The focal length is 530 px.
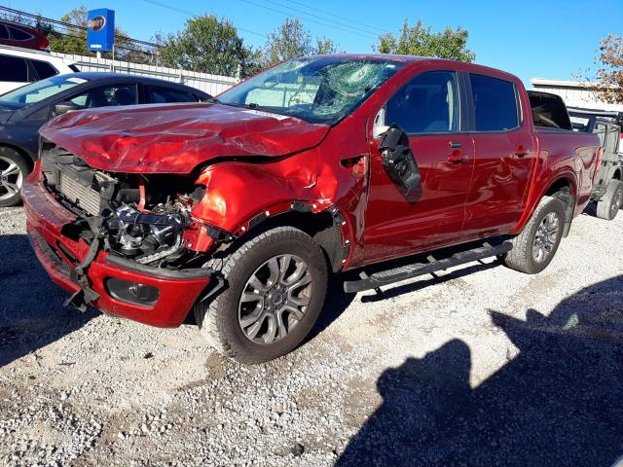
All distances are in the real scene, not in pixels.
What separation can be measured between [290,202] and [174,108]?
4.28ft

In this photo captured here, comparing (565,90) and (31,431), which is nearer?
(31,431)

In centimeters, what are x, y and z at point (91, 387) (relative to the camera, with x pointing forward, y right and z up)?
(300, -123, -87)

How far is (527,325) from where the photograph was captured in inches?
173

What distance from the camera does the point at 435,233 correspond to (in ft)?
14.0

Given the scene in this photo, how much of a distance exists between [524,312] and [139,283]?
11.1ft

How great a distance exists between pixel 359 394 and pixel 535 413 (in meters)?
1.05

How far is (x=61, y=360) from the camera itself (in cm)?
322

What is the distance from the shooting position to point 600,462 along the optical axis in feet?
9.17

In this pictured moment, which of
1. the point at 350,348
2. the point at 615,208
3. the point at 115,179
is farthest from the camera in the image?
the point at 615,208

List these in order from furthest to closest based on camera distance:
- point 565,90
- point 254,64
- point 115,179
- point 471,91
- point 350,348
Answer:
point 254,64, point 565,90, point 471,91, point 350,348, point 115,179

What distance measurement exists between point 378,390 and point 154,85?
5.41 m

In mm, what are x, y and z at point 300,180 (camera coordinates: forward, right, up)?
(3164, -66, 315)

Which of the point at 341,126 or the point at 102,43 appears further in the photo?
the point at 102,43

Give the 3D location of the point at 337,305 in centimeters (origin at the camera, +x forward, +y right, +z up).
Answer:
(436, 21, -59)

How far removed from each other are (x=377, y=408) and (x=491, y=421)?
650 millimetres

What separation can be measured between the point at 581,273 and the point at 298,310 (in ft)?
13.0

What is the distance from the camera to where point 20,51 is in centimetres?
861

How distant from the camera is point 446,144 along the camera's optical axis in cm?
401

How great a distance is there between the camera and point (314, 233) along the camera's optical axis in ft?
11.5

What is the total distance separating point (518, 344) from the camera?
4.03 m

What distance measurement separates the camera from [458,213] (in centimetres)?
432

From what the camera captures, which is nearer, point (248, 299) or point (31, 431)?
point (31, 431)
